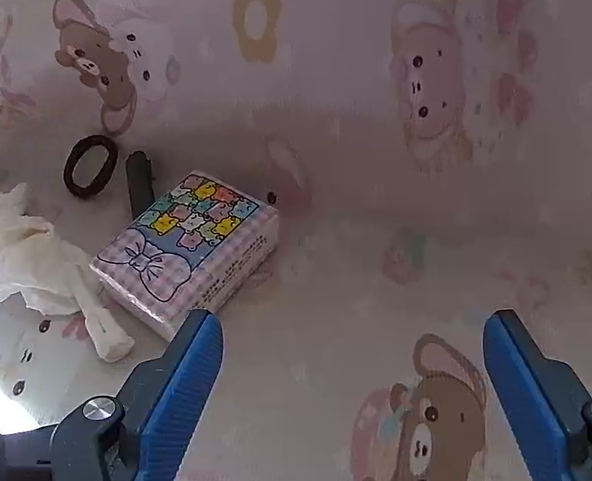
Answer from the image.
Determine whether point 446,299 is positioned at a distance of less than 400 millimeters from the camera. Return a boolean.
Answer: true
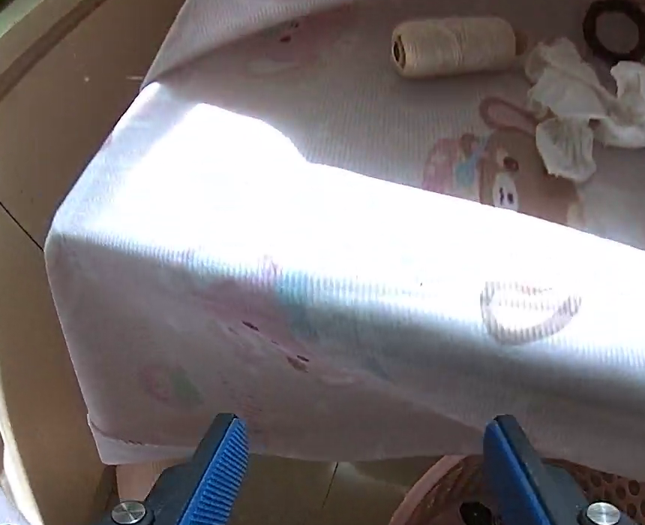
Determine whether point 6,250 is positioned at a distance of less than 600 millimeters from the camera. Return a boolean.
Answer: true
